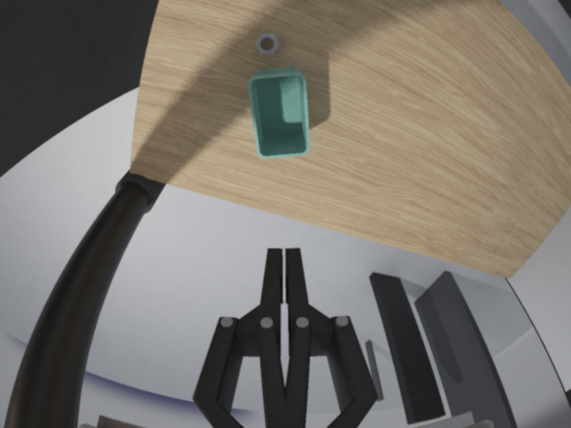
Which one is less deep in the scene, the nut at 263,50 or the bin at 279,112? the nut
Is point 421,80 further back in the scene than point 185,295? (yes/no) no
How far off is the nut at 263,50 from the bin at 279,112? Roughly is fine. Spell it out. eleven centimetres
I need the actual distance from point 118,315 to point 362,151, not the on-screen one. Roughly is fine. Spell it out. two hundred thirty-one centimetres
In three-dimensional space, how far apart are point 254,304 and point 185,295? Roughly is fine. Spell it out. forty-seven centimetres
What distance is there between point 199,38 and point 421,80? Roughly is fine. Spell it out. thirty-seven centimetres
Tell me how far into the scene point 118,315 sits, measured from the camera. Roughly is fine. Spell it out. one hundred ninety-three centimetres
